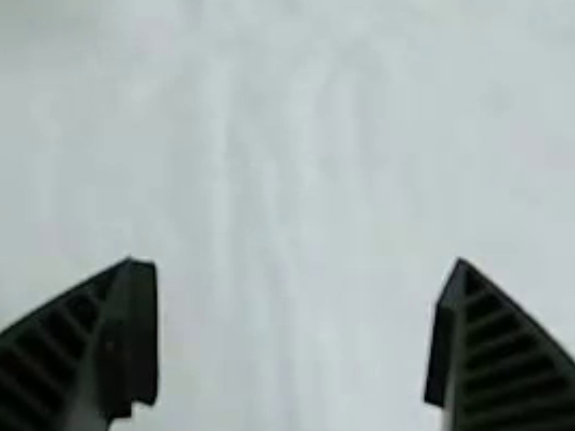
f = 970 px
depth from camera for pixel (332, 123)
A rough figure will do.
20 centimeters
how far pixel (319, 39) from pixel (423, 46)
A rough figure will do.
2 centimeters
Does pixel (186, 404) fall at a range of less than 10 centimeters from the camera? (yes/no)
No
